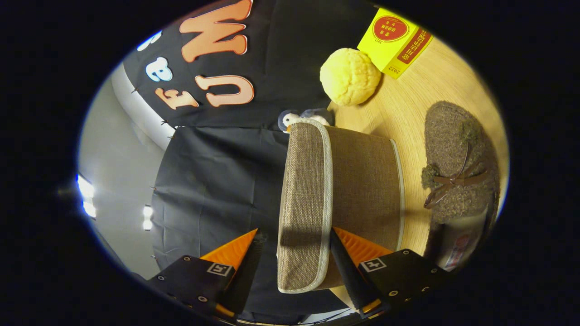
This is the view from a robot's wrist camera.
<question>Tell me which of the yellow ball at (x=350, y=76) and the box lid at (x=304, y=203) sits nearer to the lens.</question>
<answer>box lid</answer>
<question>Checking: how far is the surface at (x=301, y=242) from my camera right now, in centimetres? Digits only.</question>
<answer>12.3</answer>
<question>Can you estimate how far the yellow ball at (x=350, y=76) is from the box lid at (x=304, y=203), in centimetres? Digits only.</question>
<answer>27.6</answer>
<question>How far apart are the light wood-grain table at (x=408, y=108) and the surface at (x=248, y=218) in real space, point to point, in centimetres? Digits only.</question>
<answer>91.4</answer>
<question>Tell me which of the light wood-grain table at (x=408, y=108) and the surface at (x=287, y=228) sits nearer to the lens.</question>
<answer>surface at (x=287, y=228)</answer>
<question>Let me know the depth of the surface at (x=197, y=79). Report lengths in centimetres. Digits only.</question>
<answer>49.9</answer>
<question>what is distance of the surface at (x=394, y=103) to the camera
Report lengths in centimetres. Digits only.</question>
<answer>21.2</answer>
<question>What's the depth of the surface at (x=262, y=156) in this frame, in centimetres? Digits only.</question>
<answer>100.8</answer>
